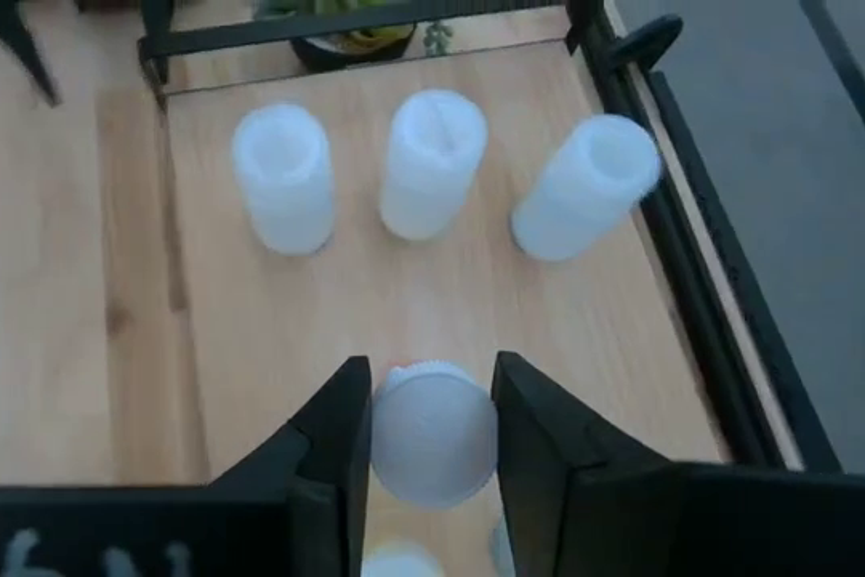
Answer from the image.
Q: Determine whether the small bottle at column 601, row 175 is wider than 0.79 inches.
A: yes
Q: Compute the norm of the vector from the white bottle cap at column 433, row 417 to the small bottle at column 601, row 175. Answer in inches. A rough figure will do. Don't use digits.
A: five inches
